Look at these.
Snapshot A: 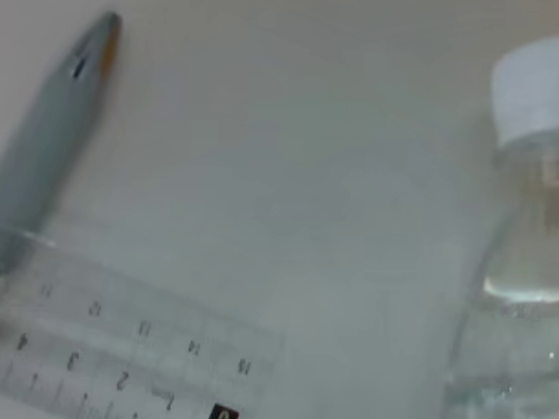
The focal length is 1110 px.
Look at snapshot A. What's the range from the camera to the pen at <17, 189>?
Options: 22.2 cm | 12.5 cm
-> 22.2 cm
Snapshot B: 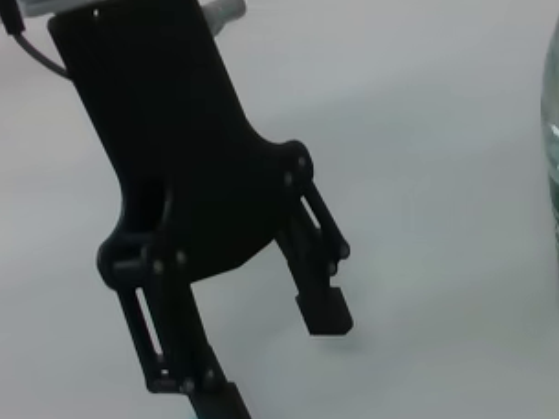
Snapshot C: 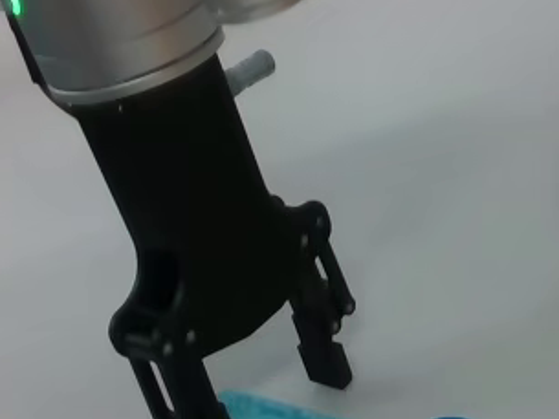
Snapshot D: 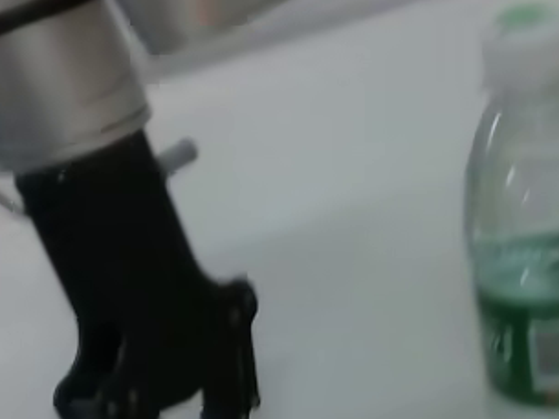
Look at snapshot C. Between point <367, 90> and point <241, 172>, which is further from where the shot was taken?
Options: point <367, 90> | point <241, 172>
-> point <367, 90>
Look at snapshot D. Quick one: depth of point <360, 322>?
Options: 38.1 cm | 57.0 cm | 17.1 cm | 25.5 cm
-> 57.0 cm
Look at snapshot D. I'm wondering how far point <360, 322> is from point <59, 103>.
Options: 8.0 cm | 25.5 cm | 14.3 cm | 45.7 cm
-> 25.5 cm
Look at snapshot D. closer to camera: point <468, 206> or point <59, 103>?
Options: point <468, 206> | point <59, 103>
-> point <59, 103>
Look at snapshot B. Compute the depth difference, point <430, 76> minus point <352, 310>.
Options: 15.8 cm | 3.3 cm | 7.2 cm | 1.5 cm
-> 15.8 cm
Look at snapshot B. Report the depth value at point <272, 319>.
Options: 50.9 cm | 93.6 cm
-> 50.9 cm
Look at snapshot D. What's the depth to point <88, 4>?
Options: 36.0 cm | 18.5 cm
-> 36.0 cm
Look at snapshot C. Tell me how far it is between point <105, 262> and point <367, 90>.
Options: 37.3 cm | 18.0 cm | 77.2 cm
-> 18.0 cm
